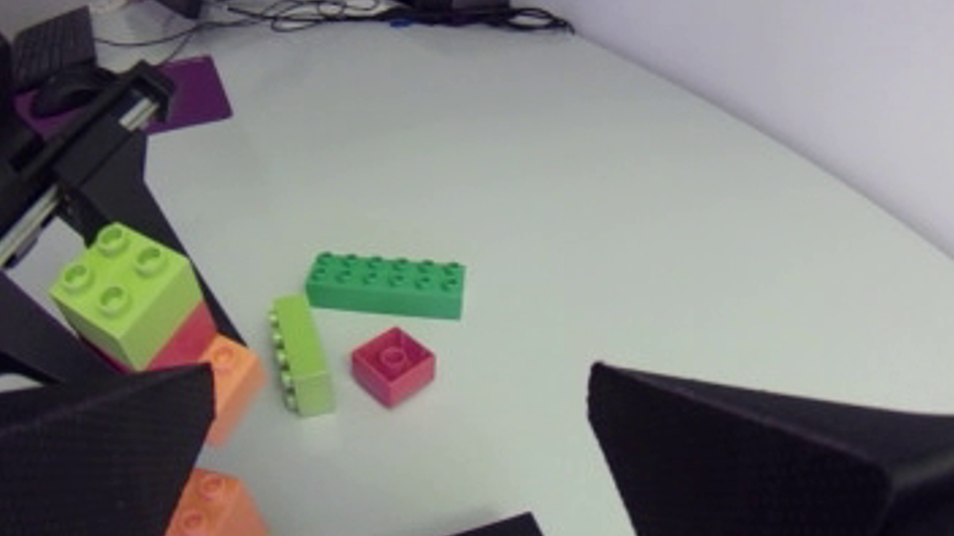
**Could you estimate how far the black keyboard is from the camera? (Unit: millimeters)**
862 mm

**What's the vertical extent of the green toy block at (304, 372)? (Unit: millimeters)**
32 mm

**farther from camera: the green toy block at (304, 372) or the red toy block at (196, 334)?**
The green toy block

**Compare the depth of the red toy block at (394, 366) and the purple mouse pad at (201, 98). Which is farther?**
The purple mouse pad

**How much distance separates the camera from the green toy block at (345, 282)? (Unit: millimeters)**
369 mm

